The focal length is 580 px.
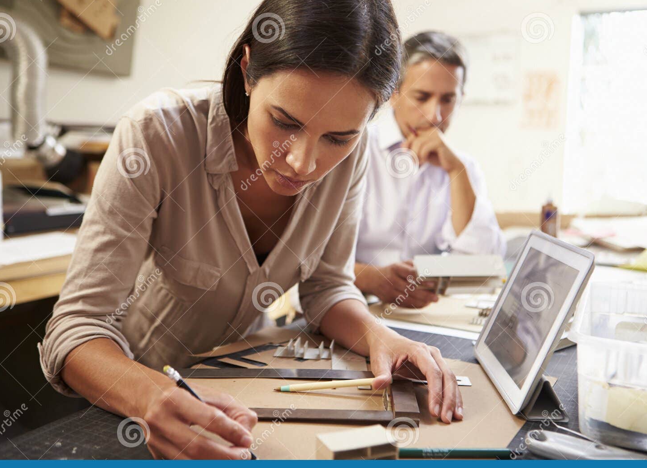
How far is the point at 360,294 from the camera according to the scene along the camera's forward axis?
1.40 metres

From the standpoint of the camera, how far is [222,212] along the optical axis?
122 cm

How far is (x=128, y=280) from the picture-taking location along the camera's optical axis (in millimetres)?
1049

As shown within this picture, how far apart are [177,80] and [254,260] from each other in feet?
6.69

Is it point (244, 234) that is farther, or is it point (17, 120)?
point (17, 120)

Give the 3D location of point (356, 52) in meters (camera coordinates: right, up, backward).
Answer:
(0.06, 0.30, -0.97)

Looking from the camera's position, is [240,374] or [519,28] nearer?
[240,374]

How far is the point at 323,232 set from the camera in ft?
4.46

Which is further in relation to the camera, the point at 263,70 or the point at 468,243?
the point at 468,243

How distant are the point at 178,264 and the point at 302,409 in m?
0.48

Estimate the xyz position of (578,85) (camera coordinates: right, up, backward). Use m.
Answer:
(2.13, 1.24, -4.85)

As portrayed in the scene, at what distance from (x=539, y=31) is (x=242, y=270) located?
4531 millimetres

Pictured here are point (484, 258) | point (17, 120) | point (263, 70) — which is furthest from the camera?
point (17, 120)

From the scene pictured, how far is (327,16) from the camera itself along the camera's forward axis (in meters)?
0.97

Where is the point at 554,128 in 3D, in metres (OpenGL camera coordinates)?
(1.95, 0.89, -4.90)

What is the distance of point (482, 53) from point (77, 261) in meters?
4.66

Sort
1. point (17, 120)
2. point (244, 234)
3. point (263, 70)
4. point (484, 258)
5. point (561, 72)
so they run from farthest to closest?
point (561, 72)
point (17, 120)
point (484, 258)
point (244, 234)
point (263, 70)

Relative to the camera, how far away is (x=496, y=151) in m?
5.06

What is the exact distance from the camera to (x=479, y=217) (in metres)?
2.20

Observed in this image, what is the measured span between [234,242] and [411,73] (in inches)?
49.2

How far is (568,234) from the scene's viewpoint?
266 centimetres

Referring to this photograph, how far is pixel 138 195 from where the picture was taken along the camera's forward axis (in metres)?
1.05

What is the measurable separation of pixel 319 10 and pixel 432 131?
1334 mm
